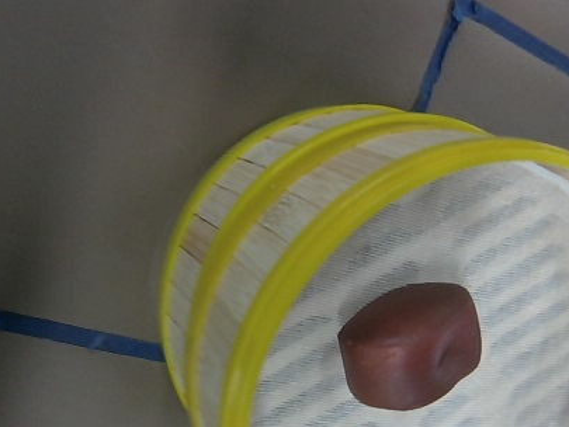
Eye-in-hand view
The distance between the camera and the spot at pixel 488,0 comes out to 0.40 m.
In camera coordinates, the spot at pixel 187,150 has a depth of 0.34 m.
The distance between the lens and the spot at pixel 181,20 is 0.33 m.
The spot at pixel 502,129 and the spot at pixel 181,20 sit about 0.21 m from each other.
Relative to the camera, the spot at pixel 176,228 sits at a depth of 0.34 m.
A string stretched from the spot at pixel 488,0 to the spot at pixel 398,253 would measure 0.18 m.
